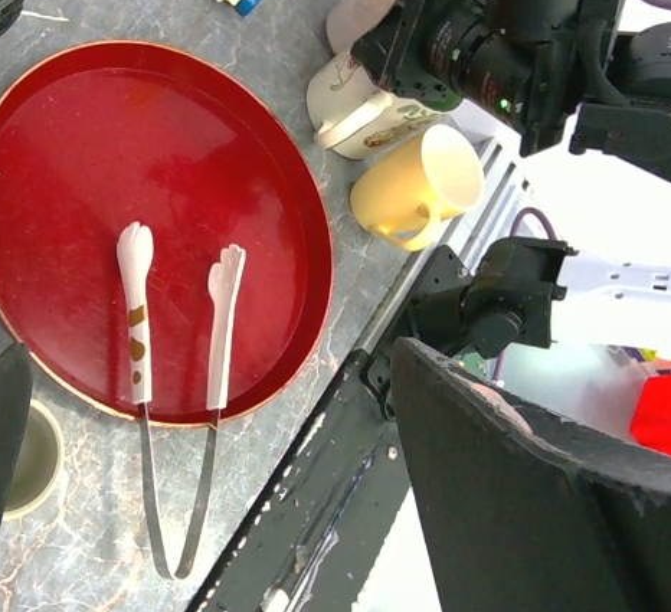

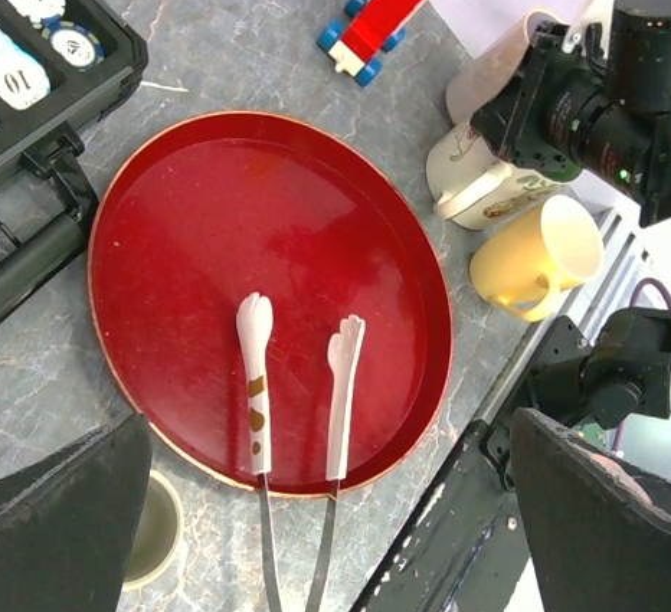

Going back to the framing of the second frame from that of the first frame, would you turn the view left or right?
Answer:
left
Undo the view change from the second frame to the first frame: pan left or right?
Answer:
left
